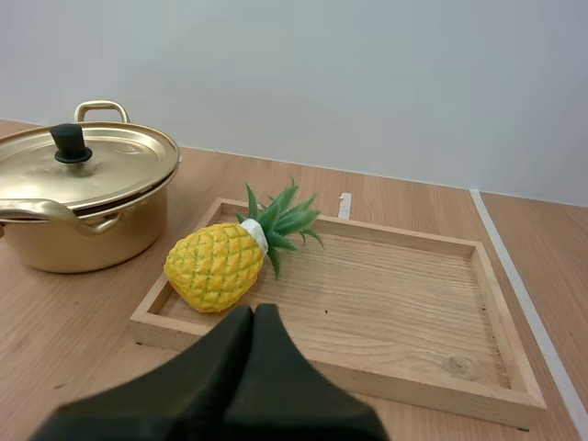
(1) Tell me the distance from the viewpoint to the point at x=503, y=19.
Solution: 14.0 inches.
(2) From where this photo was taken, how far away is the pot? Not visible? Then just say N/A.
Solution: 10.2 inches.
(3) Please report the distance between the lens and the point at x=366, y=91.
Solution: 16.5 inches.
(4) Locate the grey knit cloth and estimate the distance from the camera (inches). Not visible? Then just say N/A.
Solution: N/A
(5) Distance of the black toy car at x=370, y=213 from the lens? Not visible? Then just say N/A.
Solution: N/A
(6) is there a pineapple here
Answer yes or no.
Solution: Yes.
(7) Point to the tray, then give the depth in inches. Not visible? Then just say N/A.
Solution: x=478, y=303, 11.5 inches
